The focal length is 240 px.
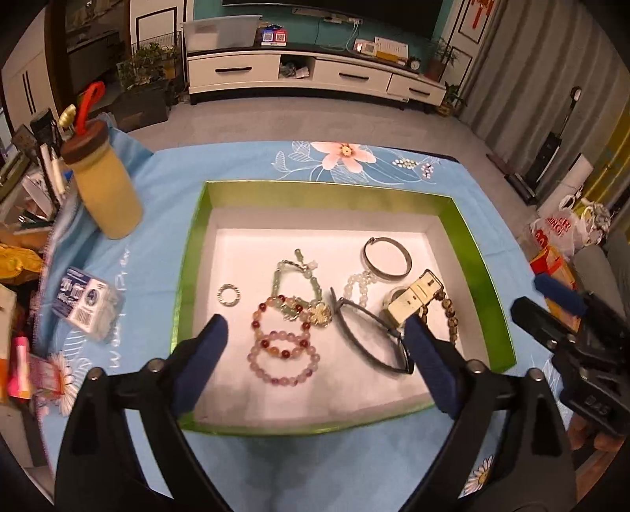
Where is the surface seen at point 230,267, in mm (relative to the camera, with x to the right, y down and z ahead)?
(-88, 18, 240)

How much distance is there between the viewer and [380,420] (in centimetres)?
12.1

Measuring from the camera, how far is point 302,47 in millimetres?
1231

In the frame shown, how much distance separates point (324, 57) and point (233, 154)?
4.849 ft

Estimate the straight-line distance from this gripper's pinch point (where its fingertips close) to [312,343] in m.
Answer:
0.10

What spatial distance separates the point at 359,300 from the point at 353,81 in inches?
69.73

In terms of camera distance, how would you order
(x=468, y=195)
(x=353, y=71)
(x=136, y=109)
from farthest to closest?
(x=353, y=71)
(x=136, y=109)
(x=468, y=195)

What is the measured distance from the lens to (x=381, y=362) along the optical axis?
20.2 cm

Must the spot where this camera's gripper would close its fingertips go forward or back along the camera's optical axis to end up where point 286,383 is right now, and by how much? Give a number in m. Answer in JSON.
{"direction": "forward", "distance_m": 0.054}

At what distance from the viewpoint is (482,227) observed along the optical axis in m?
0.35

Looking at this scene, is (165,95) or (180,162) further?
(165,95)

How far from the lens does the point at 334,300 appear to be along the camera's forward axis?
22.7cm

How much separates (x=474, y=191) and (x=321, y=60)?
1462mm

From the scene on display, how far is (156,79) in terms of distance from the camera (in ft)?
3.56

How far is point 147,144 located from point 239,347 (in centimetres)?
139.3

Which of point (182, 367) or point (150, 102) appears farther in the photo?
point (150, 102)

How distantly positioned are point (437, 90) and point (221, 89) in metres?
1.74

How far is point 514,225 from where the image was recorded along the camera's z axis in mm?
1150

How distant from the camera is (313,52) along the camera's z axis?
1207 mm

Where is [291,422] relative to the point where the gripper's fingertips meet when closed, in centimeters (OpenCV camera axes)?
(-2.0, 11.1, 3.6)

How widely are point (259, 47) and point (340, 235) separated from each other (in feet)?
5.10

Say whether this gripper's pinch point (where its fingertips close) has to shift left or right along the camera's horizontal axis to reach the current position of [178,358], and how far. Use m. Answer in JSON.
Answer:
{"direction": "left", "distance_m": 0.048}

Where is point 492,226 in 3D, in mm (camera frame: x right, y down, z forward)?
(332, -44, 364)

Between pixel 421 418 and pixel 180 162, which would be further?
pixel 180 162

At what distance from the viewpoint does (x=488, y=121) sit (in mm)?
1710

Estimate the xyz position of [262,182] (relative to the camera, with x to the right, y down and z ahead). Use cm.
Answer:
(-4.8, -6.1, 21.4)

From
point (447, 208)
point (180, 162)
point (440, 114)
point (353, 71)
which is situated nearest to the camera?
point (447, 208)
